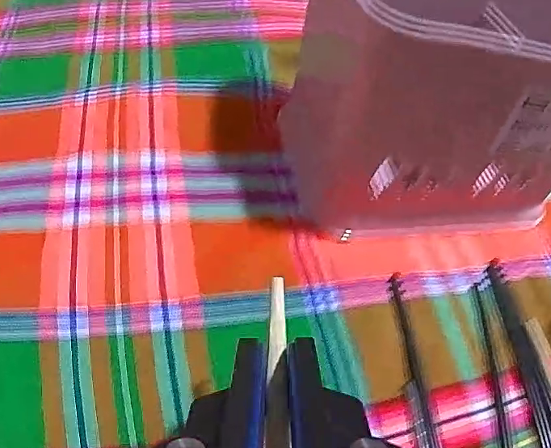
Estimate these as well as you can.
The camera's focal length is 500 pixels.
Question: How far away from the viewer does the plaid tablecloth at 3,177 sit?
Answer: approx. 21 cm

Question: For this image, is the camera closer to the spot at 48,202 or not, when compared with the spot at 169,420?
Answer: no

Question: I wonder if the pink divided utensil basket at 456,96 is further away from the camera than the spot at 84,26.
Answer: no

